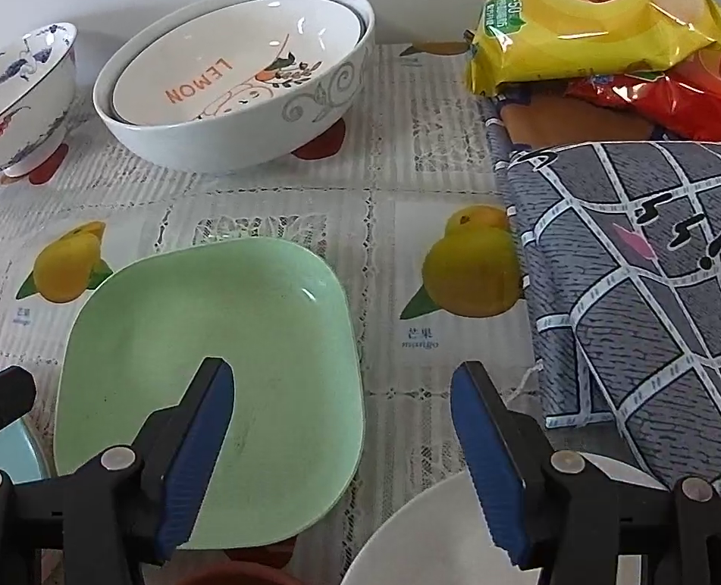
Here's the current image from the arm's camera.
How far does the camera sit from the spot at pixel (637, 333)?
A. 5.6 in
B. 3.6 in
A

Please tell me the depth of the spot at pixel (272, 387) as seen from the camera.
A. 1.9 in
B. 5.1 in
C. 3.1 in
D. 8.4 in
D

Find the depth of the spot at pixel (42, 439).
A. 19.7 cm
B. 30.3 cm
A

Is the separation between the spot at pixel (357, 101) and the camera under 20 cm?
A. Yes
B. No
B

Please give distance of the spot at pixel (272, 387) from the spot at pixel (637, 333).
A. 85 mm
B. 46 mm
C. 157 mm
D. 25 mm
C

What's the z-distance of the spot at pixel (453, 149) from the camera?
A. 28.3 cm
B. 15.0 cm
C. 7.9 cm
A

